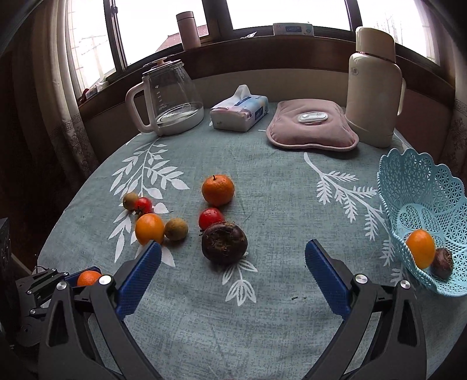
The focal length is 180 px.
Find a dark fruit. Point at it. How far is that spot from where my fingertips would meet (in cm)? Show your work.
Where the fingertips would meet: pixel (233, 241), depth ≈ 12.9 cm
Dark fruit: pixel (224, 243), depth ≈ 15.8 cm
Ahead = object depth − fingertip depth = 15.8 − 12.9 = 2.9 cm
Right of the fingertips ≈ -0.7 cm
Down from the fingertips ≈ 1.0 cm
Total distance = √(ahead² + right² + down²) = √(2.9² + (-0.7)² + 1.0²) = 3.1 cm
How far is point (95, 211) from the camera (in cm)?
25.6
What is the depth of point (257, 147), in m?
0.297
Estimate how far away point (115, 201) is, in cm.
26.7
